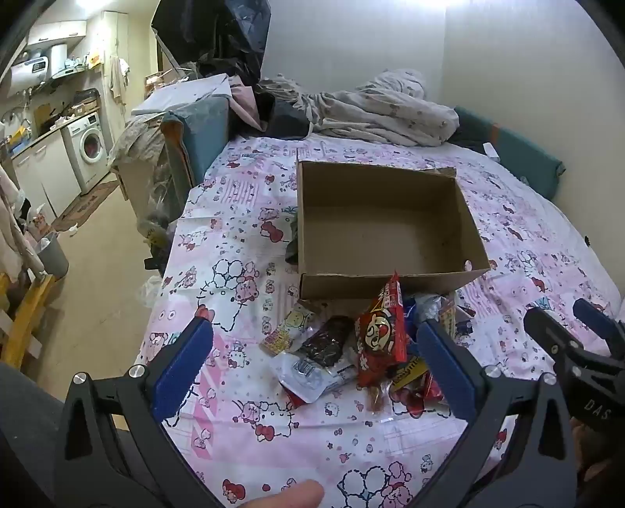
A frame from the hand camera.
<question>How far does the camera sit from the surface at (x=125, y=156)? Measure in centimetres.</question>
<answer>61.0 cm</answer>
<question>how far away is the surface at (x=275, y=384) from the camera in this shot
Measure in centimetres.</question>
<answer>25.6 cm</answer>
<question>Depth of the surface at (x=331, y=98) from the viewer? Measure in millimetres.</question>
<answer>1113 mm</answer>
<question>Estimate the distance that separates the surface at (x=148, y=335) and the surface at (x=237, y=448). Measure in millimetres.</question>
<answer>225 mm</answer>
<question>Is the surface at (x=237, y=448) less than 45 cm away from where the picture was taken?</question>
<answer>yes</answer>
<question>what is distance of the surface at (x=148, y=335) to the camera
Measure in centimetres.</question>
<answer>29.6 cm</answer>
